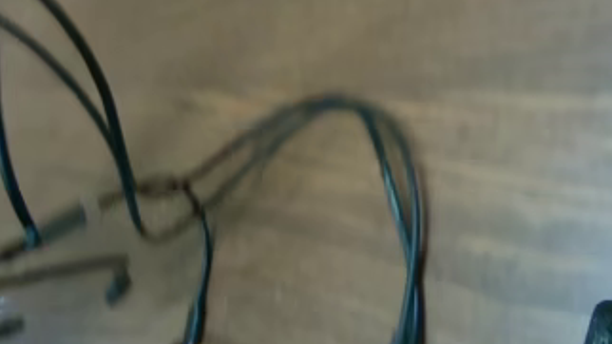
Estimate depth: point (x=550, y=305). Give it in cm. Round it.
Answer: Approximately 26 centimeters
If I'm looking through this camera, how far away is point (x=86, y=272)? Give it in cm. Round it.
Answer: Approximately 48 centimeters
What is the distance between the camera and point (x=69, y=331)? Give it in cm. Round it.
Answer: Approximately 47 centimeters
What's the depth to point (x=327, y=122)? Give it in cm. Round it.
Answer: Approximately 35 centimeters
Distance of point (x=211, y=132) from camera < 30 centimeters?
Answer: No
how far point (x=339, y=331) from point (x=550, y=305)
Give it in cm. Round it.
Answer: Approximately 11 centimeters
